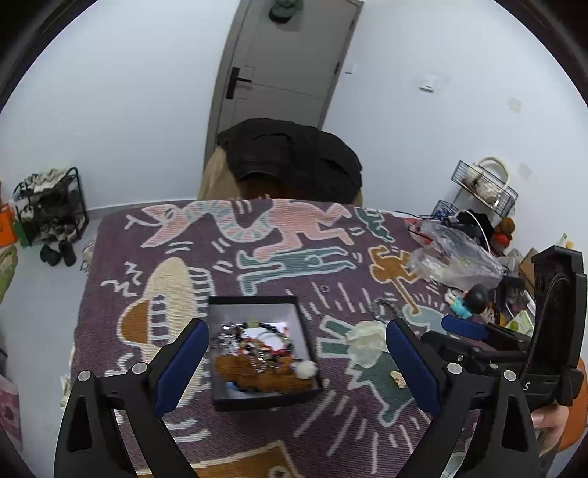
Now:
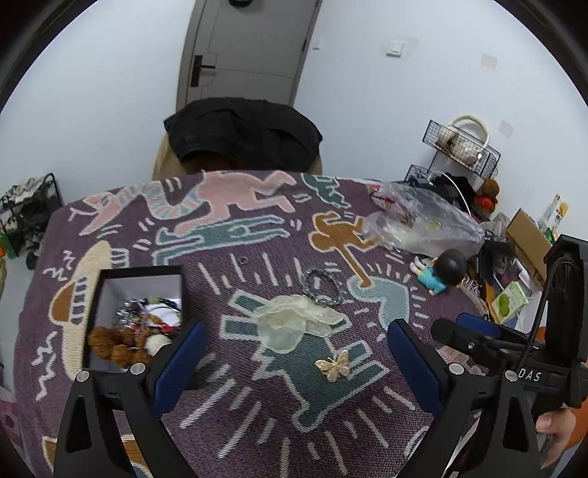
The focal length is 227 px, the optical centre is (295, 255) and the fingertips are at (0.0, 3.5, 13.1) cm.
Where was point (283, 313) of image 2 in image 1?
[371, 336]
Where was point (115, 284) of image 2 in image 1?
[218, 309]
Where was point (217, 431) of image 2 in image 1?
[325, 434]
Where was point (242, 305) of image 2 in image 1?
[331, 328]
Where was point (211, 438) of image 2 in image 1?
[320, 441]
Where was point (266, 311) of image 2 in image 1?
[357, 334]
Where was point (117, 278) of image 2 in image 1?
[224, 304]
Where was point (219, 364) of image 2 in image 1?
[321, 379]
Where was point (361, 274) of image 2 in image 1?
[411, 303]
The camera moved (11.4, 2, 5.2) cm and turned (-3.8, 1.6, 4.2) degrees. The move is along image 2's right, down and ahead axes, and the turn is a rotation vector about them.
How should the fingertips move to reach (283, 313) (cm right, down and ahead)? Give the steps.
In image 1: (371, 336)
Lens distortion: too large to triangulate
Estimated depth ≈ 23.2 cm
Right of the camera ≈ -1.3 cm
Down from the camera ≈ 6.1 cm
Offset = (right, down, depth) − fingertips = (-1.3, 6.1, 23.2) − (0.0, 3.5, 13.1) = (-1.3, 2.6, 10.1) cm
Between the fingers? no
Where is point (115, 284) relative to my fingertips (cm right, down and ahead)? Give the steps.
In image 1: (218, 309)
Lens distortion: too large to triangulate
Estimated depth ≈ 19.4 cm
Right of the camera ≈ -20.3 cm
Down from the camera ≈ 3.2 cm
Offset = (right, down, depth) − fingertips = (-20.3, 3.2, 19.4) − (0.0, 3.5, 13.1) = (-20.3, -0.3, 6.3) cm
Between the fingers? no
